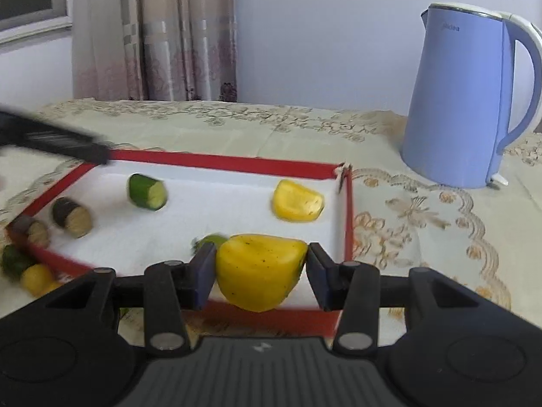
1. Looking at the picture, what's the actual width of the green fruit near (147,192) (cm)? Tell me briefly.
Maybe 4.5cm.
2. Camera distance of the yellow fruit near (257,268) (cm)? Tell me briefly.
Approximately 12.3cm.
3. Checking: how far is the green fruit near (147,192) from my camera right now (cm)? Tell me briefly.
About 31.2cm from the camera.
